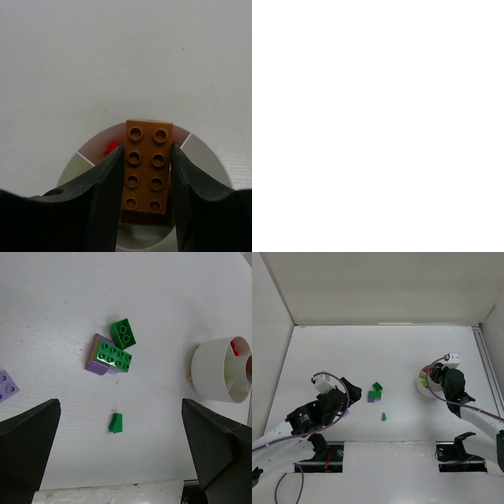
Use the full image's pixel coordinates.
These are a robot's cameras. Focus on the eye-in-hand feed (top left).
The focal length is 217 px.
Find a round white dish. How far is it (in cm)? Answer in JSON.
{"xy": [212, 159], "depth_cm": 18.4}
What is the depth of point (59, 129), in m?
0.307
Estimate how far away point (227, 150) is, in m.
0.279
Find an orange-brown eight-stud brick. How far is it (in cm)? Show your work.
Pixel: (146, 170)
Endpoints: (145, 224), (150, 121)
Span in the image = sqrt((150 - 145)^2 + (224 - 121)^2) = 103 px
Real span: about 7.2 cm
Depth = focal length * real span / span in the image = 217 * 7.2 / 103 = 15.2 cm
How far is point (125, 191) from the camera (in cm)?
14.3
